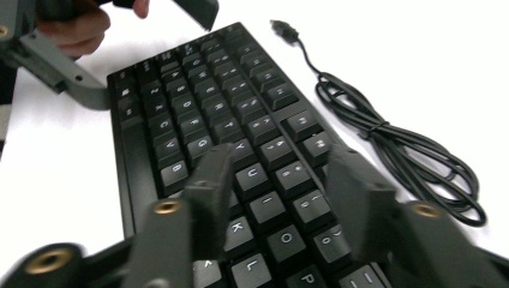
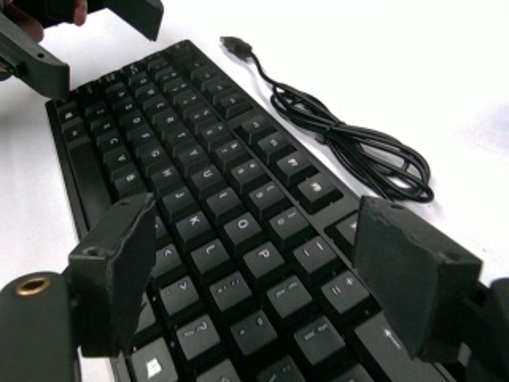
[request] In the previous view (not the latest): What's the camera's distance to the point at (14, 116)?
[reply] Around 23.0 cm.
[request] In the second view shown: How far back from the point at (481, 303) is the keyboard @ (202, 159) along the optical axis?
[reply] 11.7 cm behind.
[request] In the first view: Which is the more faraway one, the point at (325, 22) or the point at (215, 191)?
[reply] The point at (325, 22) is farther.
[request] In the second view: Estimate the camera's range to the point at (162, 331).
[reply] Approximately 13.4 cm.
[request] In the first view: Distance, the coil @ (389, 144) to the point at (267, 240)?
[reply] The distance is about 9.0 cm.
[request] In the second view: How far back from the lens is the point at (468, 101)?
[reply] About 22.8 cm.
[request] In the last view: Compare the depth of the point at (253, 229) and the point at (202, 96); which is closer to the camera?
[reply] The closer one is the point at (253, 229).
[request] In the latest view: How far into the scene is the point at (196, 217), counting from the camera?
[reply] 16.5 cm, roughly.
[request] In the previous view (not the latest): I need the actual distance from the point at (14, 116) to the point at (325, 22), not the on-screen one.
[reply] Just about 29.6 cm.
